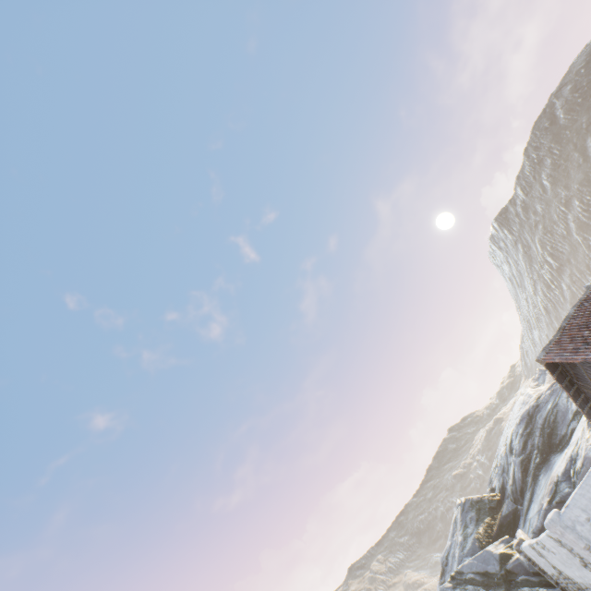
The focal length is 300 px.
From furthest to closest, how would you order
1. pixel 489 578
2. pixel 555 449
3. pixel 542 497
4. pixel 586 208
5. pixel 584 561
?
pixel 586 208 → pixel 555 449 → pixel 542 497 → pixel 489 578 → pixel 584 561

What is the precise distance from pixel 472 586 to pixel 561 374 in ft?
50.4

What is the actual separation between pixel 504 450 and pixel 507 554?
11.5 m

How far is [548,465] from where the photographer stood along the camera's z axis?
21.3 metres

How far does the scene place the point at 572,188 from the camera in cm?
7900

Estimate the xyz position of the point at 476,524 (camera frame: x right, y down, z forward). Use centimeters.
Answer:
(1435, 1816, 2348)

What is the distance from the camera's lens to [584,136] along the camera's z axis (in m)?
75.2

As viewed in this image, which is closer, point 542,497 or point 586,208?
point 542,497

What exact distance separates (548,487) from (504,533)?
621 centimetres

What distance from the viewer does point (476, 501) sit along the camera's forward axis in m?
25.2

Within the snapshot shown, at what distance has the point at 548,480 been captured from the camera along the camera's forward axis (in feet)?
64.4

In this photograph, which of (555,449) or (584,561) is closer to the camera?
(584,561)

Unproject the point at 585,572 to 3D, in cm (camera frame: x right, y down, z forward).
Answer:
(1139, 1085, 1159)

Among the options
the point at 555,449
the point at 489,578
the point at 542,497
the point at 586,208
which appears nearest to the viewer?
the point at 489,578

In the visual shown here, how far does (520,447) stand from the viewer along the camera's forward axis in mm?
24312

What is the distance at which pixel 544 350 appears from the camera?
12.1 metres

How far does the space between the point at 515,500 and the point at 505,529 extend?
2474 millimetres

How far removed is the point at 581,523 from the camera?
11.2 metres

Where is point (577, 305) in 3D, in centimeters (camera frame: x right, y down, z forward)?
(1249, 43, 1308)

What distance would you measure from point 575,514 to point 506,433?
2065cm

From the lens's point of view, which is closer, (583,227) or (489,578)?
(489,578)

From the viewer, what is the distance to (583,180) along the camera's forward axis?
248 feet

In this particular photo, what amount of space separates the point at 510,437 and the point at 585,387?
1889 centimetres
